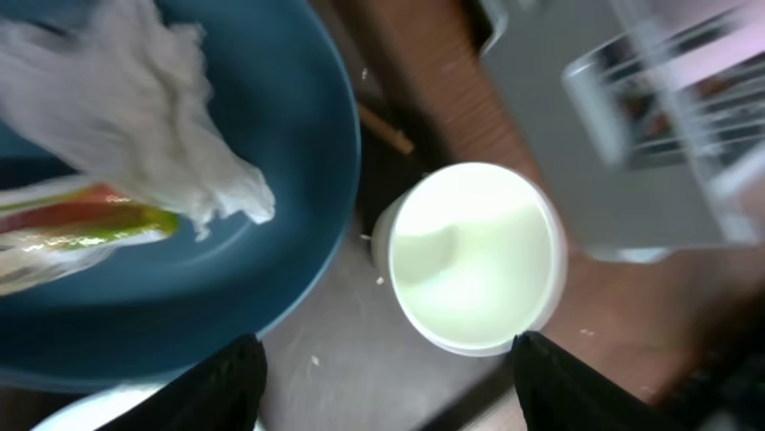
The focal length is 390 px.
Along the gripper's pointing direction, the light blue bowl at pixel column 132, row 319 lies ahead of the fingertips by 7.1 cm.
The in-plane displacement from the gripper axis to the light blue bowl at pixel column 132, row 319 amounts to 12.0 cm to the left and 5.2 cm down.
